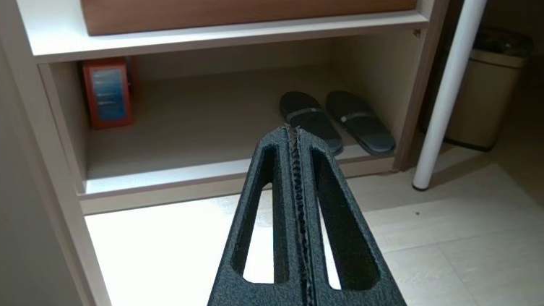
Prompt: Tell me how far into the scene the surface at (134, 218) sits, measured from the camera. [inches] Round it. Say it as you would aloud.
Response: forty-three inches

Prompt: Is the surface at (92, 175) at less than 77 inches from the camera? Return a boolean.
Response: true

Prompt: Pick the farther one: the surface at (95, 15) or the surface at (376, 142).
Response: the surface at (376, 142)

